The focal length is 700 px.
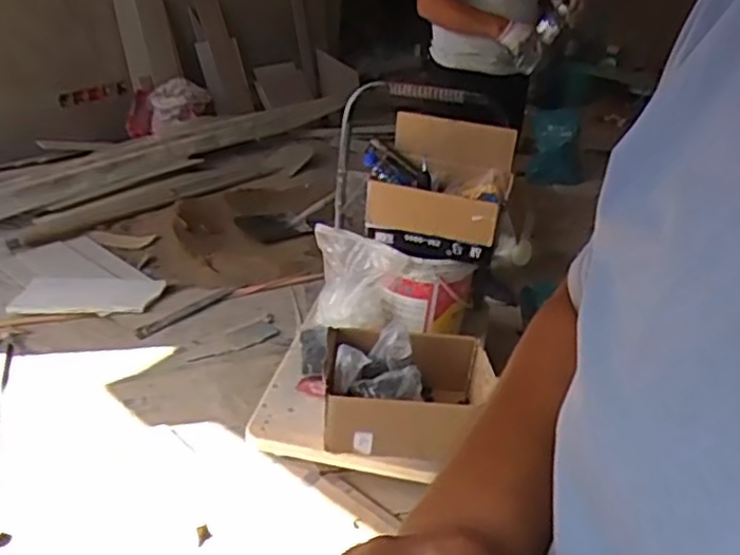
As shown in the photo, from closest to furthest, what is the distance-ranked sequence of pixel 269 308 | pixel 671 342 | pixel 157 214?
pixel 671 342, pixel 269 308, pixel 157 214

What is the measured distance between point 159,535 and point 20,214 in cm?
158.3

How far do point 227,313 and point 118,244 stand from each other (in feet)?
1.927

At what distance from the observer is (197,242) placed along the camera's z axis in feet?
8.849

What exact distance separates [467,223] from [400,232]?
0.585ft

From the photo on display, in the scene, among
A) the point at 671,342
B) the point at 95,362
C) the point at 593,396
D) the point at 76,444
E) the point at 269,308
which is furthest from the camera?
the point at 269,308

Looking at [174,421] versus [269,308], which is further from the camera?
[269,308]

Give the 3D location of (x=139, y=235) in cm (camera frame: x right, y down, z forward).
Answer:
(-87.5, -15.9, 268.3)

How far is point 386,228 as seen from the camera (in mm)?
1872

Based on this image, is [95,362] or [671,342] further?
[95,362]

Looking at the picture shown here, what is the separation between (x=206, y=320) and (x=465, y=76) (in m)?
1.142

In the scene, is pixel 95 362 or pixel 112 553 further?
pixel 95 362

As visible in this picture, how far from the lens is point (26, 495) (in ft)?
5.466

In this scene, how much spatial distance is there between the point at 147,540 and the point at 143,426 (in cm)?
35.8

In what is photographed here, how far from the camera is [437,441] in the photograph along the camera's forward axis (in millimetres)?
1532

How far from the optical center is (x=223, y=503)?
5.558 ft

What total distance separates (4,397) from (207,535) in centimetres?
74.6

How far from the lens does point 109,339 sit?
2.205 metres

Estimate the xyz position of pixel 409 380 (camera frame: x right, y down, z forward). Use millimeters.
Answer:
(93, 243, 1647)

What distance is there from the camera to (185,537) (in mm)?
1612

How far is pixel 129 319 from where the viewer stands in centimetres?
230.3

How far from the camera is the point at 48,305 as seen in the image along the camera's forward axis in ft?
7.439

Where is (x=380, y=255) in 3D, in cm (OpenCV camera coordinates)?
(2.9, -5.9, 190.4)
